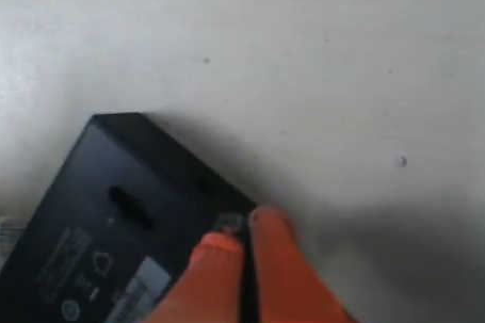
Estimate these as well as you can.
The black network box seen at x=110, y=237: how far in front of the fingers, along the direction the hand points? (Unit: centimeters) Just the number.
1.5
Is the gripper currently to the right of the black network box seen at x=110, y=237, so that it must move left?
yep
